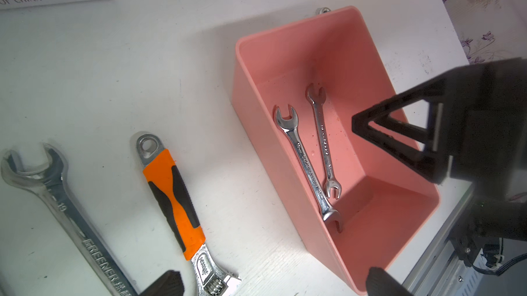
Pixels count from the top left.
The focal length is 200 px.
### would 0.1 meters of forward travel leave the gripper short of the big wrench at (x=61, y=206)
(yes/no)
no

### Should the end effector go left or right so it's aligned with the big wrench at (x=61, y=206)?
left

